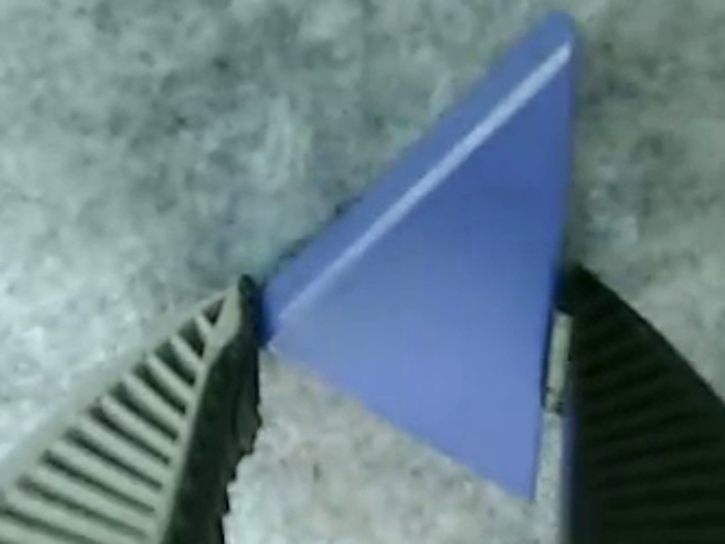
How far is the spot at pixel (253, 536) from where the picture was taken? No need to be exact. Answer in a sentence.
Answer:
By my estimate, the spot at pixel (253, 536) is 141 mm from the camera.
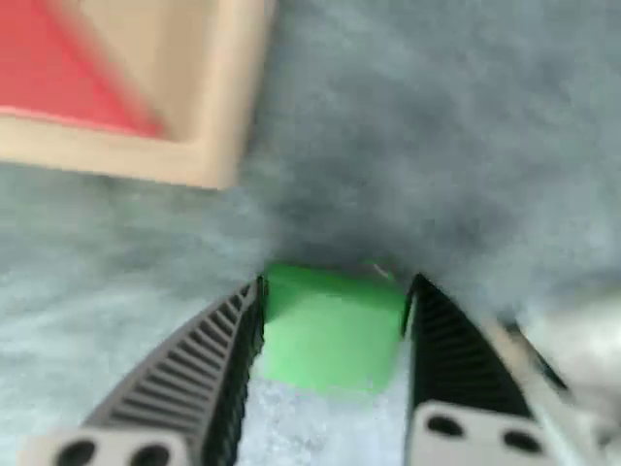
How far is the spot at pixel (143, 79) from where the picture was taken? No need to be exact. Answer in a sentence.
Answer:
By my estimate, the spot at pixel (143, 79) is 85 mm from the camera.
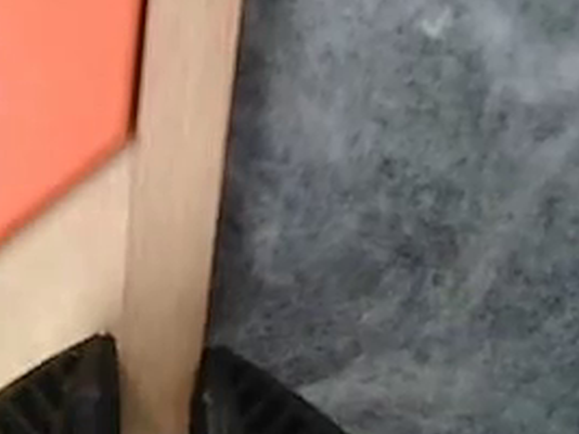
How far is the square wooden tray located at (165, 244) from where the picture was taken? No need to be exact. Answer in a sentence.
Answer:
By my estimate, the square wooden tray located at (165, 244) is 117 mm from the camera.
